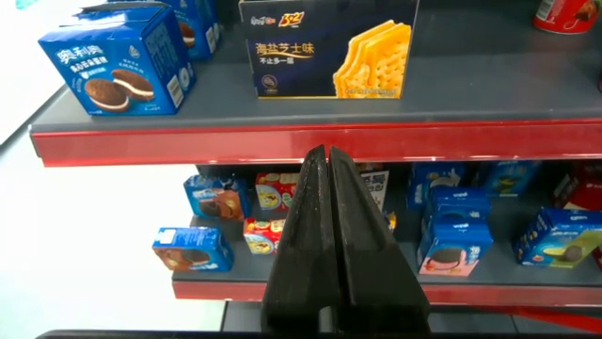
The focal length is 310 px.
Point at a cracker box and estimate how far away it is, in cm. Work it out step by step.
Position in the image: (329, 45)
Edges: (248, 49), (408, 49)
Size in the image = 408 − 248 = 160 px
True size ≈ 12.0 cm
Depth = focal length × true size / size in the image = 310 × 12.0 / 160 = 23.2 cm
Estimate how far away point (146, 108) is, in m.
0.236
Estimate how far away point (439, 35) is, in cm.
38.6
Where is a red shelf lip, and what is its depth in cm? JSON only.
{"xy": [562, 137], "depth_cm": 23.2}
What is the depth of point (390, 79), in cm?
24.6
